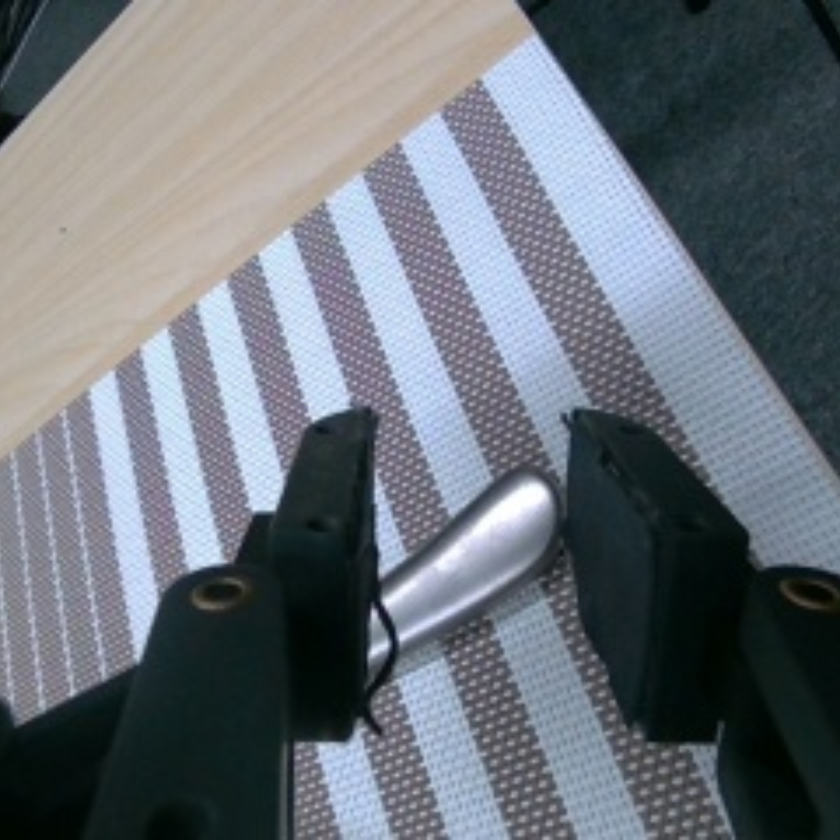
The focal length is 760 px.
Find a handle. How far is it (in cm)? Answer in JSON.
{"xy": [481, 544], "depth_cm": 13.5}
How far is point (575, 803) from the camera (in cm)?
12.2
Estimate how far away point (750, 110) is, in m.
0.805
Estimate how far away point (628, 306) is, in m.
0.137
